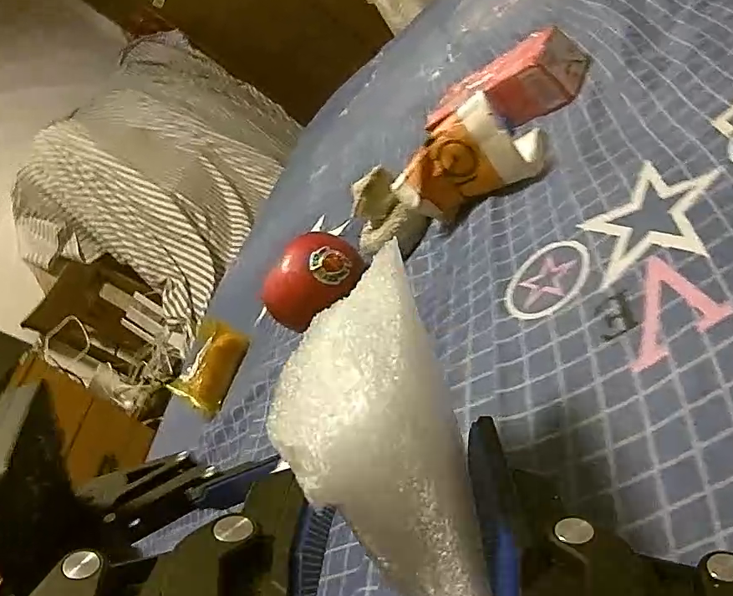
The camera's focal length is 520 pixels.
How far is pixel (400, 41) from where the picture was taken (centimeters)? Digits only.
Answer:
105.2
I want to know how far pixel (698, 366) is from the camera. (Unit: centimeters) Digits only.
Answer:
12.2
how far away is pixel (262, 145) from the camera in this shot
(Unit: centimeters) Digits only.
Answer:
210.4
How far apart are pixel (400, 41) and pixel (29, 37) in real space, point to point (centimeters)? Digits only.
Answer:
236.6
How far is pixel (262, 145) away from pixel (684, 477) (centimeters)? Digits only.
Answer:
218.2
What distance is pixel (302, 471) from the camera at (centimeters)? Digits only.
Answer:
9.2
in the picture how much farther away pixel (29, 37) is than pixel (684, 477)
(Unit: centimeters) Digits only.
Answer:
198.9
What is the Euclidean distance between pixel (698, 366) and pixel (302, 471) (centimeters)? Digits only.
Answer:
11.1
